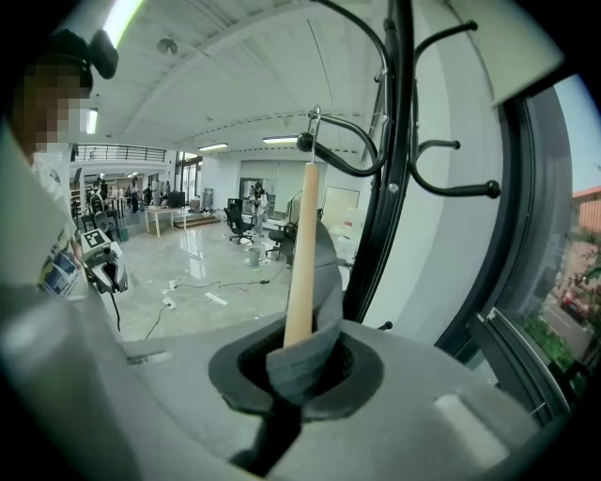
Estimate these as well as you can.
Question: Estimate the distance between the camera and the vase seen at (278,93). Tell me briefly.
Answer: The camera can't see the vase from here.

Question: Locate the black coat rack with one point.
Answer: (390,170)

